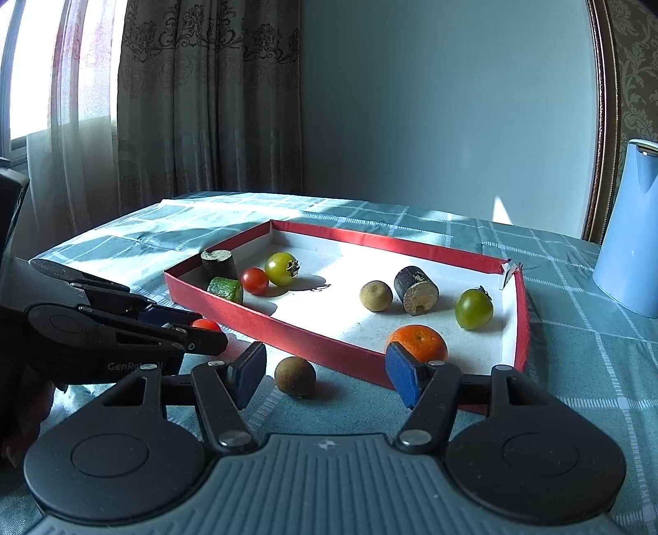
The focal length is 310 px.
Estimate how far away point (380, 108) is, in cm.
106.7
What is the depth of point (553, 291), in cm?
30.3
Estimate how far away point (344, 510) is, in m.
0.04
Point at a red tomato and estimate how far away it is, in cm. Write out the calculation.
Location: (254, 281)
Opposite edges: (241, 276), (269, 285)
Size in the image = √((269 - 241)² + (285 - 276)²) = 29 px
Physical size ≈ 2.9 cm
Depth = focal length · physical size / size in the image = 310 · 2.9 / 29 = 31.0 cm
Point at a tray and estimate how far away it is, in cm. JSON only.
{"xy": [313, 336], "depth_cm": 19.9}
